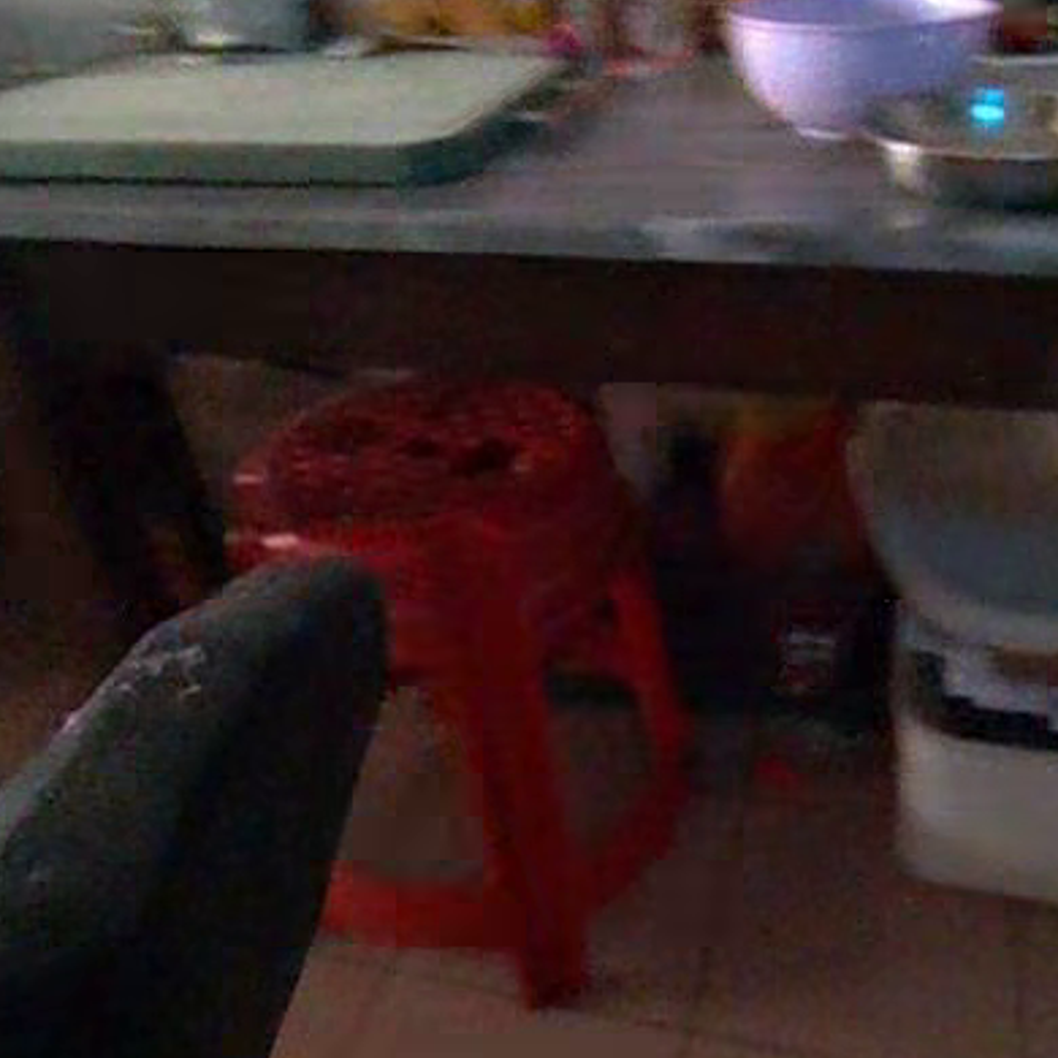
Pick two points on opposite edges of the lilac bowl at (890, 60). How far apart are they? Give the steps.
True span ≈ 13.5 cm
Opposite edges: (738, 69), (976, 55)
Span in pixels = sqrt((976 - 738)^2 + (69 - 55)^2) = 238 px
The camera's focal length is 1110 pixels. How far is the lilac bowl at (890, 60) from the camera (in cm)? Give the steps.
Depth = focal length * true span / span in pixels = 1110 * 13.5 / 238 = 63.0 cm
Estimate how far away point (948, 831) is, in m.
1.060
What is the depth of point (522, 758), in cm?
84.9
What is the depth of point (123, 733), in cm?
6.9
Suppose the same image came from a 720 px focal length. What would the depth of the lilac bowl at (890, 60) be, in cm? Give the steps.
Depth = focal length * true span / span in pixels = 720 * 13.5 / 238 = 40.8 cm
